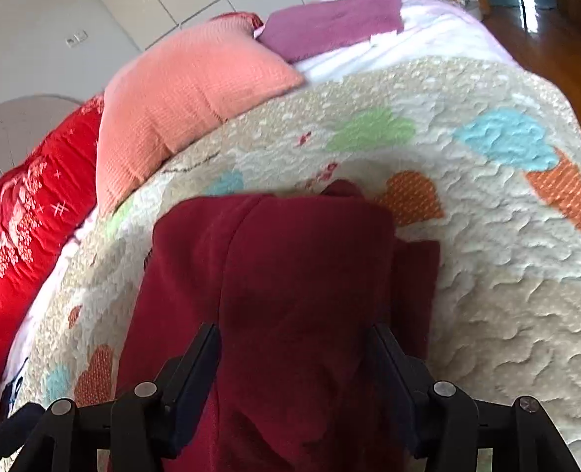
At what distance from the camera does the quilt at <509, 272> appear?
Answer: 14.6 cm
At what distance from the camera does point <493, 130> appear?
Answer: 21.3 cm
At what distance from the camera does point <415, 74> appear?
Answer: 31.4 cm
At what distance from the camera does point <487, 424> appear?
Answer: 5.8 cm
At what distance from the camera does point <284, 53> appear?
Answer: 53.3 cm
